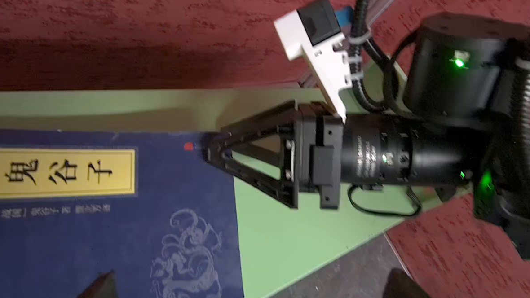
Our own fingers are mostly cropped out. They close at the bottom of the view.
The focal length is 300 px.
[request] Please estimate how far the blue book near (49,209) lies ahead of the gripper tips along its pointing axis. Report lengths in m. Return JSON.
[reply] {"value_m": 0.080}
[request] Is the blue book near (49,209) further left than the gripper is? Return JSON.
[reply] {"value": true}
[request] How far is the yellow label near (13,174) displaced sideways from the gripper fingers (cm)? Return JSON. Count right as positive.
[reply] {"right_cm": -14.6}
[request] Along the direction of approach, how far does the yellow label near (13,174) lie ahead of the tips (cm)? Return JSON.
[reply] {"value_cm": 8.9}
